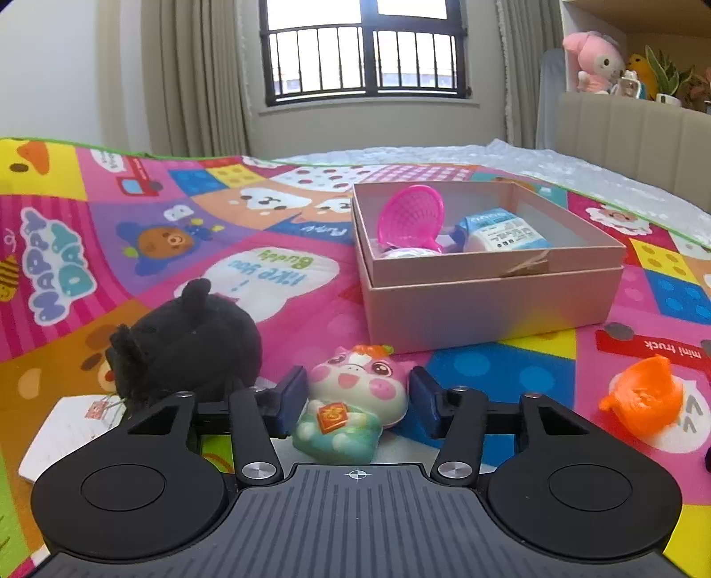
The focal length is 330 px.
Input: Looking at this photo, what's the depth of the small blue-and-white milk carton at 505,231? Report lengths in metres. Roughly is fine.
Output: 0.27 metres
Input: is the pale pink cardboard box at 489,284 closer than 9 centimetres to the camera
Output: no
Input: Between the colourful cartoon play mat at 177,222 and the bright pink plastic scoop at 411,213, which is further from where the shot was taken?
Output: the colourful cartoon play mat
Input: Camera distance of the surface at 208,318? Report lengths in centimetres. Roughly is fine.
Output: 15 centimetres
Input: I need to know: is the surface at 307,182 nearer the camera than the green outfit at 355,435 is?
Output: no
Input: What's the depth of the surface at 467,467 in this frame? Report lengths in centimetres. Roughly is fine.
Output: 6 centimetres
